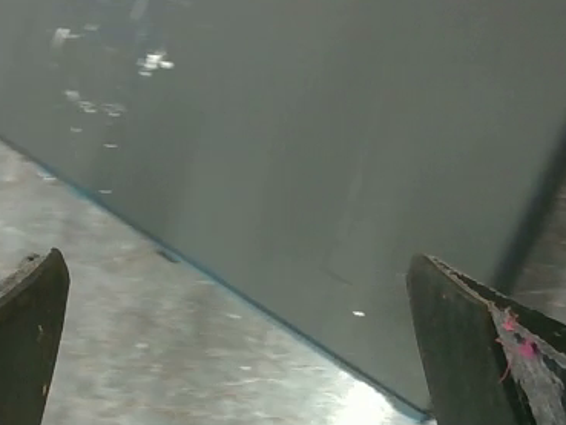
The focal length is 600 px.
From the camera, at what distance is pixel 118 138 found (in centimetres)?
30.7

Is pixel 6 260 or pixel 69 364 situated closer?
pixel 69 364

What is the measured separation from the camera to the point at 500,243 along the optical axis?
208 millimetres

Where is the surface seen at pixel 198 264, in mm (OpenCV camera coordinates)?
(-38, 23, 271)

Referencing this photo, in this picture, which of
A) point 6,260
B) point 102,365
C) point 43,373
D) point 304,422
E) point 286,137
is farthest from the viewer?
point 6,260

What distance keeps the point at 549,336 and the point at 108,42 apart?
288 mm

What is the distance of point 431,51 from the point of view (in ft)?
0.755

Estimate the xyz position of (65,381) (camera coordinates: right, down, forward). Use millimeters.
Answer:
(-132, 102, 360)

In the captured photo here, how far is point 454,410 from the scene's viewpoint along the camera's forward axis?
0.401 ft

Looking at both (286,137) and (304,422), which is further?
(304,422)

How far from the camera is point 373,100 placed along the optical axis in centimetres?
23.9

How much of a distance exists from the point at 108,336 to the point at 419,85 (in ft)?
0.750

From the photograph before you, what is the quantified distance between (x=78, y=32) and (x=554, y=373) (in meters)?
0.321

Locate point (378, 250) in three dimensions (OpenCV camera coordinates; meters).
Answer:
(0.035, 0.014, 0.229)

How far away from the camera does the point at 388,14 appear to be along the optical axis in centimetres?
24.1

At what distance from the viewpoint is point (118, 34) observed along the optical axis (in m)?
0.319

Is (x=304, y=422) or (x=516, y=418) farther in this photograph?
(x=304, y=422)

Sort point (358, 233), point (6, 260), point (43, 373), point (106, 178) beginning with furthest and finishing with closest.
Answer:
point (6, 260) > point (106, 178) > point (358, 233) > point (43, 373)

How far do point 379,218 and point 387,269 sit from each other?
0.063 feet

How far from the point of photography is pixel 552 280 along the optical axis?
0.781 feet

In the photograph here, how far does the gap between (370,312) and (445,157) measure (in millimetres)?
63

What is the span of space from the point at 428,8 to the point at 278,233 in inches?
4.23

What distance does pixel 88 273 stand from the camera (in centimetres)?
36.4
